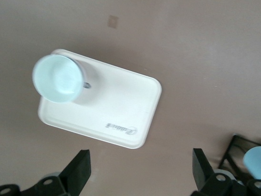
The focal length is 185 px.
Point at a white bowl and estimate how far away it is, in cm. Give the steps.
Pixel: (57, 78)
Edges: (34, 67), (81, 90)
Size in pixels = sqrt((81 - 34)**2 + (90 - 67)**2) = 52 px
Physical size ~ 12.3 cm
Distance from the camera = focal length * physical size / size in pixels = 185 * 12.3 / 52 = 43.8 cm
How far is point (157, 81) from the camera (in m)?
0.504
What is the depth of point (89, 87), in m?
0.507
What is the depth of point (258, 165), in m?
0.429
